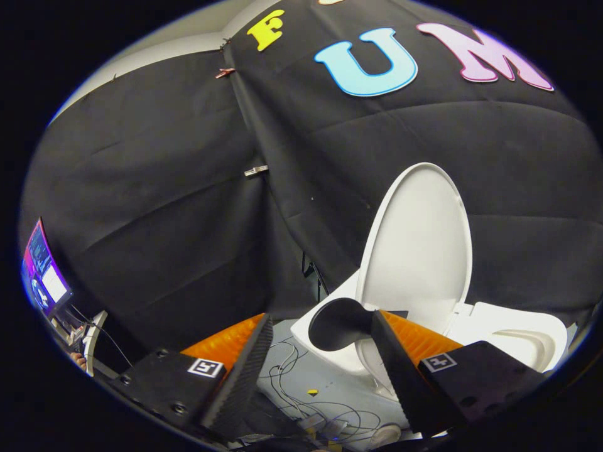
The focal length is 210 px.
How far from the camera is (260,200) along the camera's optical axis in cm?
98.1

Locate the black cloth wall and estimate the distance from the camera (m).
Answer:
(165,207), 0.680 m

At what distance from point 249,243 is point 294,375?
0.841 metres

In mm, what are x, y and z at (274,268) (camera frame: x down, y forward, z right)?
(271, 1131, -157)

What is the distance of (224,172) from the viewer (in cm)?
83.2

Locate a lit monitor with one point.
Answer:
(44, 273)

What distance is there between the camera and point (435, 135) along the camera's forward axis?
477mm

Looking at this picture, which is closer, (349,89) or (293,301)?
(349,89)

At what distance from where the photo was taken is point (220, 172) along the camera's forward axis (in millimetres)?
822

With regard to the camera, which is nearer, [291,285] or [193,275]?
[193,275]

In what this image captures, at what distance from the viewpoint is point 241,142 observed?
86.5 centimetres

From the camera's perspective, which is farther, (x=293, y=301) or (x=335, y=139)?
(x=293, y=301)

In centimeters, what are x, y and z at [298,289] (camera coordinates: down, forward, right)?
(42.7, 116.7, -2.2)

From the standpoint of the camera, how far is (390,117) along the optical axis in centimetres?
54.9

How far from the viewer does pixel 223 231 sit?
0.867 meters

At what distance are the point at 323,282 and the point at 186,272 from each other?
73.3 centimetres

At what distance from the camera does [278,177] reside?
95.7cm

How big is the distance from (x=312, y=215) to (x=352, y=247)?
283mm

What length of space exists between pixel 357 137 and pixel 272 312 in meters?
1.207
